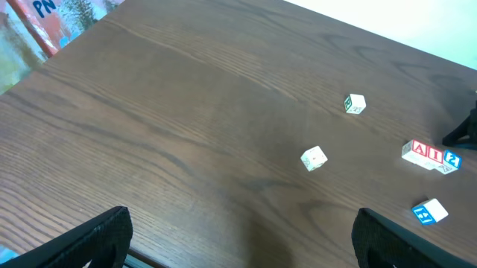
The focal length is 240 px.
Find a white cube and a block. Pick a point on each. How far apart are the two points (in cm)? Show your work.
White cube: pixel (314, 158), depth ~ 42.5 cm
Block: pixel (429, 211), depth ~ 39.6 cm
Difference in the image plane ~ 20.2 cm
Depth difference = 42.5 - 39.6 = 2.9 cm
Total distance = sqrt(difference in the image plane**2 + depth difference**2) = sqrt(20.2**2 + 2.9**2) = 20.4 cm
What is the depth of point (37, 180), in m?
0.378
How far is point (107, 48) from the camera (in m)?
0.535
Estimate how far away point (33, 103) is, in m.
0.446
